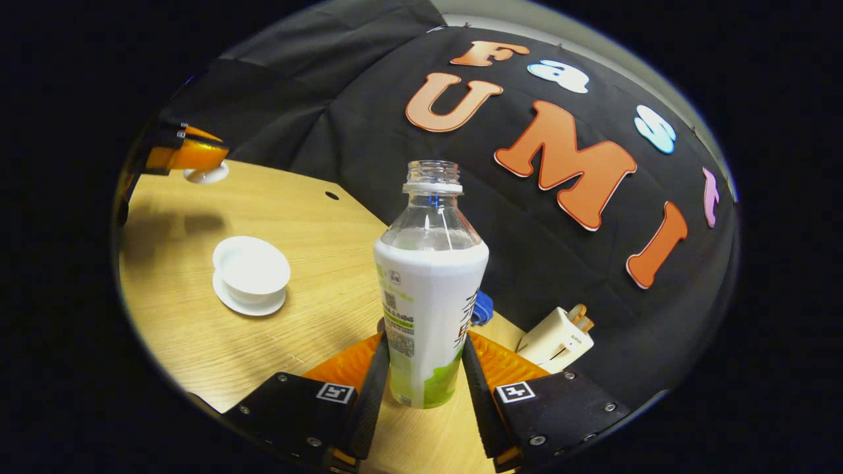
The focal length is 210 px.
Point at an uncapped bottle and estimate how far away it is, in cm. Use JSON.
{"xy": [428, 289], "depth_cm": 7.6}
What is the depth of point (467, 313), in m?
0.089
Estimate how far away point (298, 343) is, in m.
0.163
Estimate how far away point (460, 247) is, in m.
0.079
